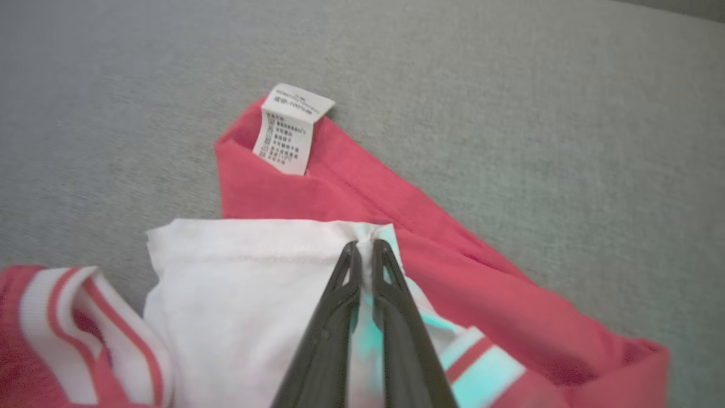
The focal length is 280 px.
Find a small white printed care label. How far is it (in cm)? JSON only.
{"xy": [291, 130], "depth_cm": 12.8}
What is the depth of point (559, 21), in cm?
16.7
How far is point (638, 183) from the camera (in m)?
0.12
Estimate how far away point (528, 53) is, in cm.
15.6
